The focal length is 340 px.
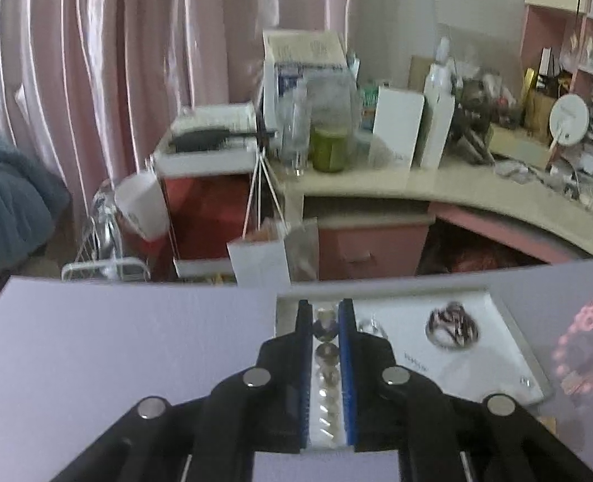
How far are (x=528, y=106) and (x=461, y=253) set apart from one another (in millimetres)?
582

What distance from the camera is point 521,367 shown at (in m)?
0.33

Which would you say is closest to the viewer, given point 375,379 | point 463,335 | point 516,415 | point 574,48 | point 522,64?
point 516,415

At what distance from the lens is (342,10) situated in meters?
0.77

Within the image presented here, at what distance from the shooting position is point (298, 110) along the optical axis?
64.8cm

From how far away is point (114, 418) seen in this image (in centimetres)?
28.3

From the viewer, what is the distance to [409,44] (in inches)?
35.74

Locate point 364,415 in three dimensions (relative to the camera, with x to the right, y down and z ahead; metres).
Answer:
(0.015, 0.041, 0.071)

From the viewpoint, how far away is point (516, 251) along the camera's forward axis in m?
0.94

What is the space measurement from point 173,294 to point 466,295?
39.3 cm

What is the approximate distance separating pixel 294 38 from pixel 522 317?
0.74 meters

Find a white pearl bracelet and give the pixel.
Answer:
[326,385]

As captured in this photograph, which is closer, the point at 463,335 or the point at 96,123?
the point at 463,335

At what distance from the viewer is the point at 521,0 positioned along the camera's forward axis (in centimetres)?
80.3

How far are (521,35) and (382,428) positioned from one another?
1386 mm

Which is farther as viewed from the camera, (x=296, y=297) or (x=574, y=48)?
(x=574, y=48)

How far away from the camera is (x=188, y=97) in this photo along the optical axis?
2.900ft

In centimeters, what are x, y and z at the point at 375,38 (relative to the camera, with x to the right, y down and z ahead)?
(22.9, -61.3, 88.7)
